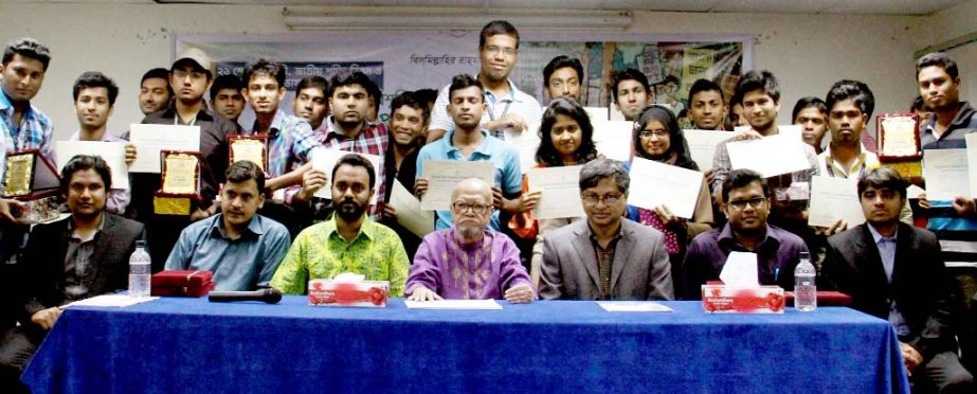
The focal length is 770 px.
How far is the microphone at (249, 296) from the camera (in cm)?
290.2
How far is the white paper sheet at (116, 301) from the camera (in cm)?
286.9
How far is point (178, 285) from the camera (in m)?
3.07
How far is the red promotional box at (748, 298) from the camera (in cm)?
275.2
